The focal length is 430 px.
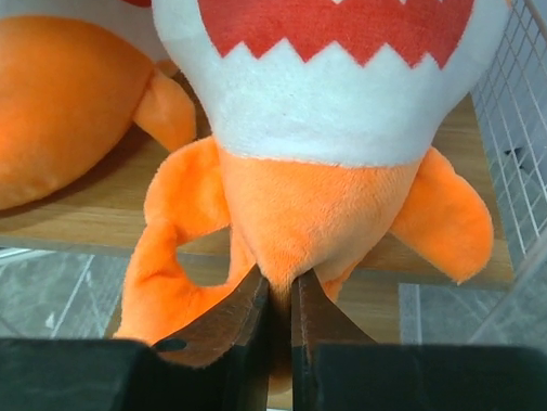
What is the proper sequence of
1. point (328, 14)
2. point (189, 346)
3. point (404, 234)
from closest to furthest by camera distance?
point (189, 346) → point (328, 14) → point (404, 234)

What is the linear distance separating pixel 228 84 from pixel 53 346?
0.286 feet

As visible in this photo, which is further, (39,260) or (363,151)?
(39,260)

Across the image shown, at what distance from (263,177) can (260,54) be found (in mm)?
32

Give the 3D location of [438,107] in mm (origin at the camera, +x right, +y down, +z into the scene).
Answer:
(45, -26, 114)

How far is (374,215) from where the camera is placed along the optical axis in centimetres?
12.2

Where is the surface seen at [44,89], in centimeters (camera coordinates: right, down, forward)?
(-10.0, -5.1, 19.3)

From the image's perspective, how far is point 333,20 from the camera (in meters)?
0.100

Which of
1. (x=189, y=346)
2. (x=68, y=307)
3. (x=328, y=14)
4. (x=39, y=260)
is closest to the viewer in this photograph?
(x=189, y=346)

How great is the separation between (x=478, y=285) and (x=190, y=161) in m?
0.130

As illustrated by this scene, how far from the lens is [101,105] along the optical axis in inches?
8.09

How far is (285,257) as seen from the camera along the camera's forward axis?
0.390ft

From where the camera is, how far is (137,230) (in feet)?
0.668

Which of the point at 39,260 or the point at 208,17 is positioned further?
the point at 39,260

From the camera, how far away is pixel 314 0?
0.325 ft

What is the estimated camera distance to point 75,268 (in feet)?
1.606

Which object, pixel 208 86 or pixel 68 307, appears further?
pixel 68 307

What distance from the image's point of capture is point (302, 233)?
0.386 ft

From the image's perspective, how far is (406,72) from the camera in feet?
0.341

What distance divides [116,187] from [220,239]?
0.068m

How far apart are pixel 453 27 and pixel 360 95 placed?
28 mm

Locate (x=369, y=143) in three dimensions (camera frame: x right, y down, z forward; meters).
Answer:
(0.026, -0.016, 0.113)

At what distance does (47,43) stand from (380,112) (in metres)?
0.163
